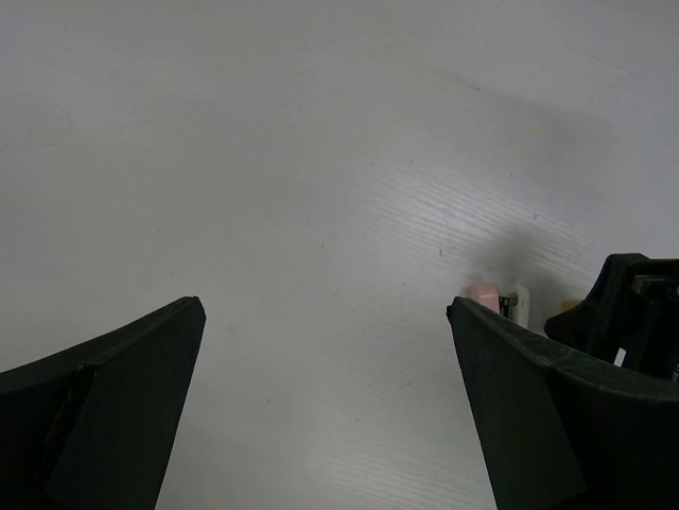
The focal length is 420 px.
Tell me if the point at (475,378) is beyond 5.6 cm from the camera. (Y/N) Y
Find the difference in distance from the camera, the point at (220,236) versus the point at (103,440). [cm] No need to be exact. around 24 cm
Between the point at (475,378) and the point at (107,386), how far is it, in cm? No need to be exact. around 10 cm
